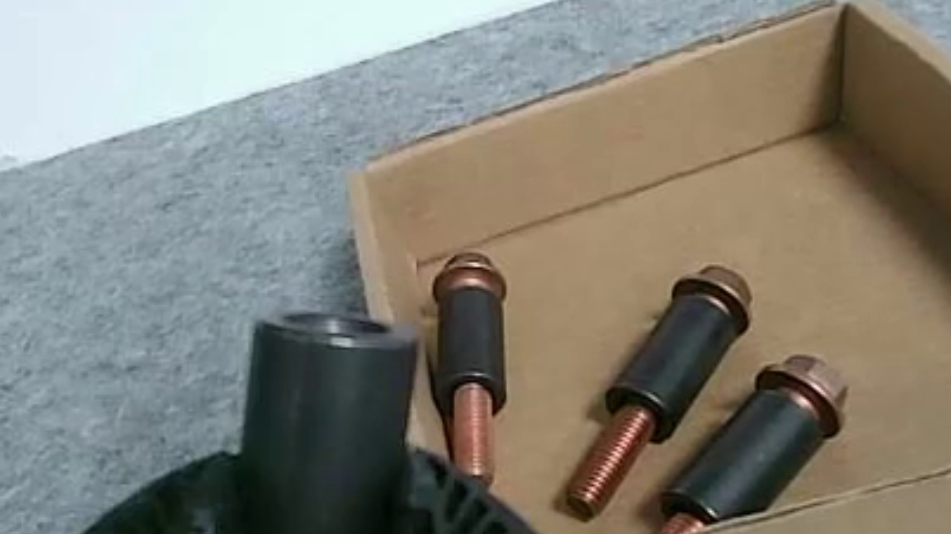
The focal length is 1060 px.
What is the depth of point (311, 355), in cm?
12.1
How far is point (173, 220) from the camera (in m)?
0.399
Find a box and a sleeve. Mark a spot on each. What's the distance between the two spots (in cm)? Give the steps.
Box: pixel (578, 194), depth ≈ 32.0 cm
Sleeve: pixel (327, 393), depth ≈ 12.0 cm
Gap in the image plane ≈ 7.8 cm
Depth gap = 32.0 - 12.0 = 20.0 cm
Total distance = √(gap in the image plane² + depth gap²) = √(7.8² + 20.0²) = 21.5 cm
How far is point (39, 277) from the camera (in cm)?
39.8
